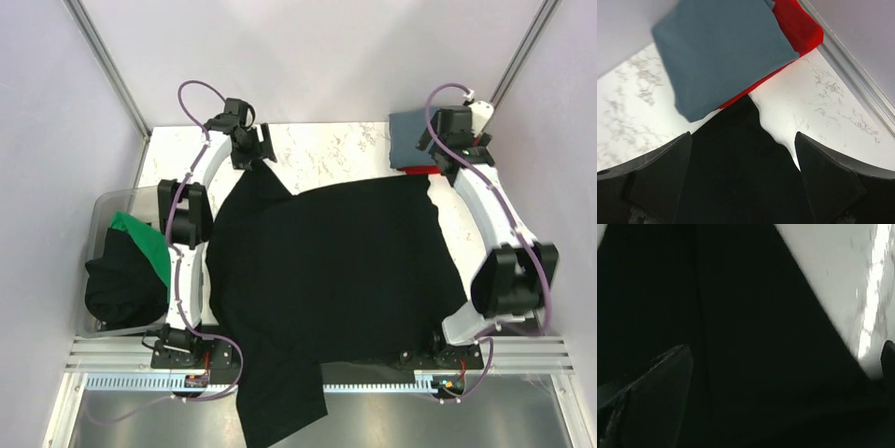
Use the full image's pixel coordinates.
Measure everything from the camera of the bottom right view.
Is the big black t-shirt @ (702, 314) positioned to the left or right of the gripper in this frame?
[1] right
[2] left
2
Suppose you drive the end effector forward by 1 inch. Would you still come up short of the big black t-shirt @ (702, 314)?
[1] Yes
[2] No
1
